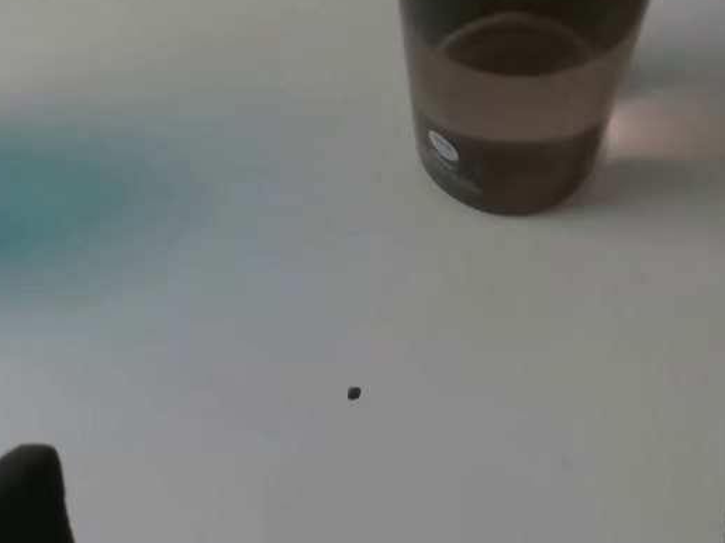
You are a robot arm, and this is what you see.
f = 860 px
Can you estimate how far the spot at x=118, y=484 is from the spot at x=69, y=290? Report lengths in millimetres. About 72 mm.
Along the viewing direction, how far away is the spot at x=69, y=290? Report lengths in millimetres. Somewhere near 303 mm.
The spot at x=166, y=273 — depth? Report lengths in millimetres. About 302 mm.
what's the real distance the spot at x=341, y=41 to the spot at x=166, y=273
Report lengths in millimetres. I get 113 mm.
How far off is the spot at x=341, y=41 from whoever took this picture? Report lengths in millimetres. Somewhere near 332 mm.
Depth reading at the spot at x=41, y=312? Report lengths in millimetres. Approximately 301 mm.
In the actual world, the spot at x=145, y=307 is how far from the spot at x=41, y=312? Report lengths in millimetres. The distance is about 37 mm.
